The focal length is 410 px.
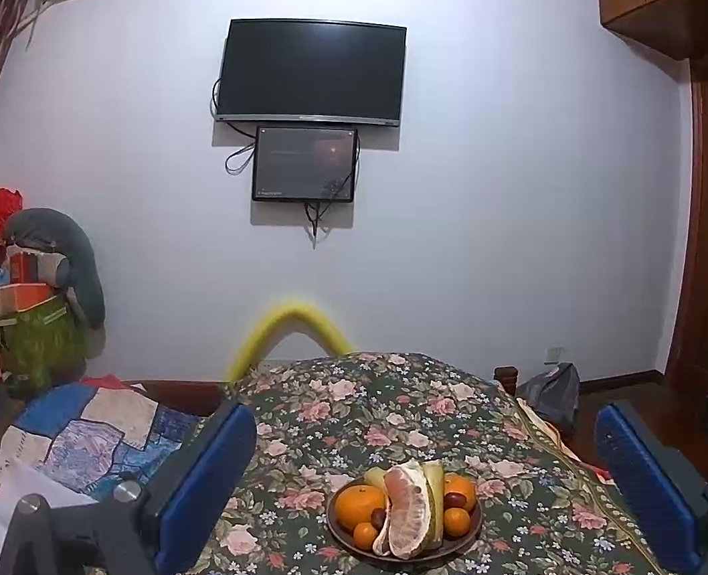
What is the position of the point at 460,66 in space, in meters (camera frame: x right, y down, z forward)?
(0.430, -0.967, 1.566)

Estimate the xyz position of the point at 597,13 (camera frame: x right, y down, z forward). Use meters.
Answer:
(1.217, -1.494, 1.545)

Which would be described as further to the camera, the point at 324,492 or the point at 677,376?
the point at 677,376

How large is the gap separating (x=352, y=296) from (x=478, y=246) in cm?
59.0

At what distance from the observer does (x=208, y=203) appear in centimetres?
157.6

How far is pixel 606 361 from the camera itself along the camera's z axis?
197.3 centimetres

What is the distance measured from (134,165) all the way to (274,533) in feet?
5.172

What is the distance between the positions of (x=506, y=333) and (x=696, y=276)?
120.9cm

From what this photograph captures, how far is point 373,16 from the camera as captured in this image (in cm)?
148.5

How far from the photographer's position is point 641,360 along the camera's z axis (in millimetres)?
2012

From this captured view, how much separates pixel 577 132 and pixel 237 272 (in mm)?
1686

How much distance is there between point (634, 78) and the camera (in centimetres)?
164.0

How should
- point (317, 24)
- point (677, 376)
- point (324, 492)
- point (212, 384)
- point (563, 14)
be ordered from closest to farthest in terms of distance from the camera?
point (324, 492)
point (212, 384)
point (317, 24)
point (563, 14)
point (677, 376)

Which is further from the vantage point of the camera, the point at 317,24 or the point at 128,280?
the point at 128,280

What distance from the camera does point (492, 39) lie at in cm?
154.8

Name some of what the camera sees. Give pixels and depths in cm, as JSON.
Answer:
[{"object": "peeled pomelo wedge", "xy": [406, 514], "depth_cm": 39.6}, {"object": "brown plate", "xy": [359, 548], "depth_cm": 39.5}]

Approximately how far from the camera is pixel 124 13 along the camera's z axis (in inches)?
53.21

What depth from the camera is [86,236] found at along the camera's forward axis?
4.839ft
